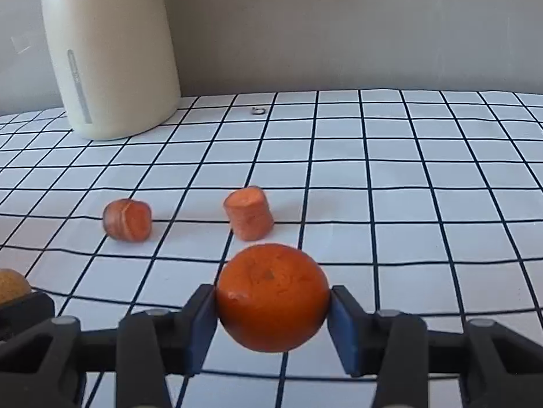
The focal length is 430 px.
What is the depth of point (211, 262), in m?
0.271
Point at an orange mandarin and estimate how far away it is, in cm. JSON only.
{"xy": [272, 296], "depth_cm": 12.9}
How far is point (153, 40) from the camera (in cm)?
40.4
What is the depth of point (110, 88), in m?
0.398
